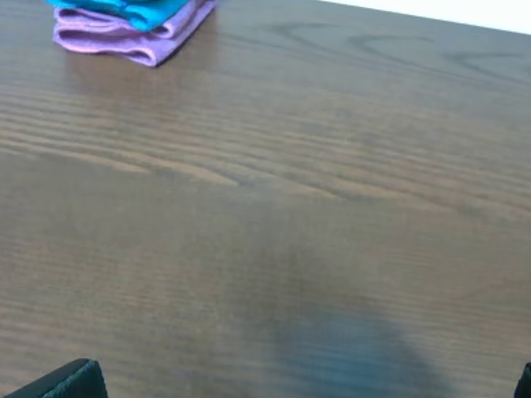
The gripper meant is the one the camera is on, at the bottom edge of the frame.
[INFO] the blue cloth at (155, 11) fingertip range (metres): 0.381
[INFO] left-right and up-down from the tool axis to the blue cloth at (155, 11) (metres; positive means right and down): -0.129, -0.072
